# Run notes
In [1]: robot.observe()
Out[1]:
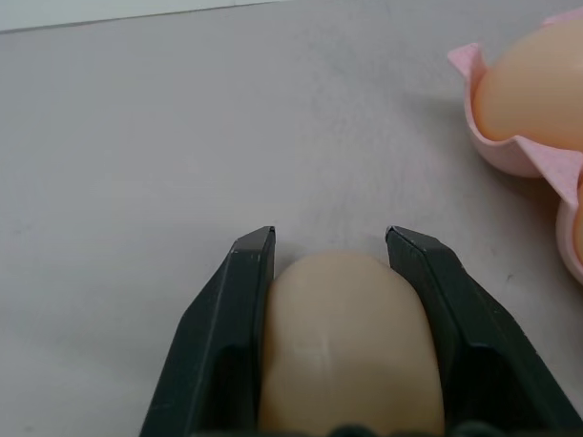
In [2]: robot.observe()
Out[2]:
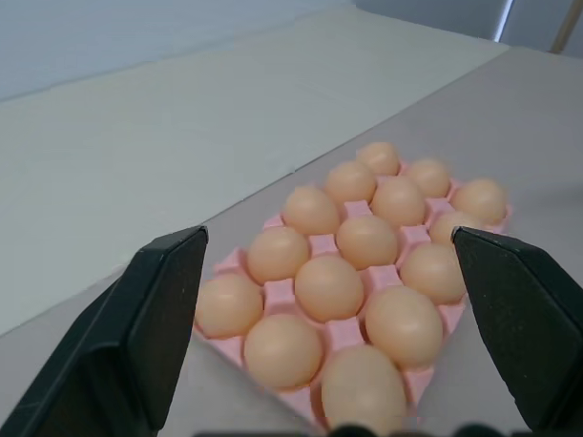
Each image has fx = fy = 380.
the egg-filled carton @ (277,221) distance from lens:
26 cm.
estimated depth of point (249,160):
38 cm.
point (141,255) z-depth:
8 cm.
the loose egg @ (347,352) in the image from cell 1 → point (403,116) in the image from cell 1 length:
10 cm.
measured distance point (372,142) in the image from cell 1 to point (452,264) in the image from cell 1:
6 cm.
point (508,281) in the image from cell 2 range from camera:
8 cm.
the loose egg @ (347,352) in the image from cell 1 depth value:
7 cm.
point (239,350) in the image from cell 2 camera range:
19 cm.
